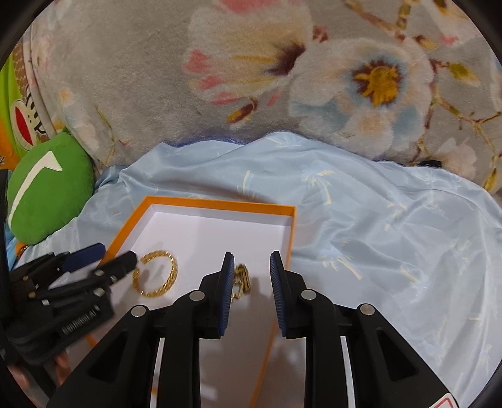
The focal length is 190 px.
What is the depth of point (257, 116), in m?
0.258
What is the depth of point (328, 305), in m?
0.068
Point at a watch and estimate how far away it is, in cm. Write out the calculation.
Position in the image: (241, 279)
Endpoints: (240, 297), (244, 264)
Span in pixels = sqrt((244 - 240)^2 + (297 - 264)^2) = 33 px
Actual span ≈ 3.1 cm
Distance from the camera = focal length * actual span / span in pixels = 190 * 3.1 / 33 = 17.8 cm
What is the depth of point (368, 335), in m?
0.049
